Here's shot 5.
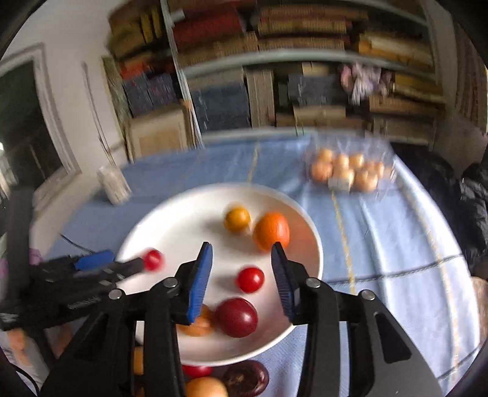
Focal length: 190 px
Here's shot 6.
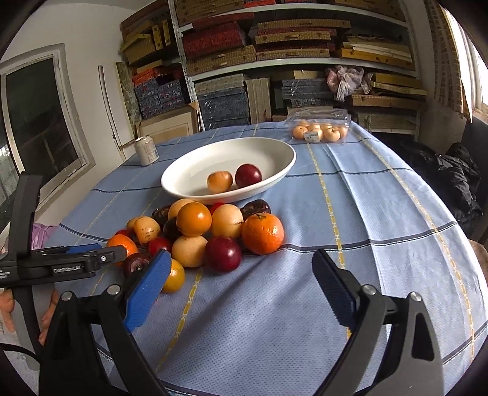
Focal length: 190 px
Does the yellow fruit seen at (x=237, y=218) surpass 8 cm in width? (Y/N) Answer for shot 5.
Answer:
N
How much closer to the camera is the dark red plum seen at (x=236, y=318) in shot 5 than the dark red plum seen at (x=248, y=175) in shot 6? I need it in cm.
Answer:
13.8 cm
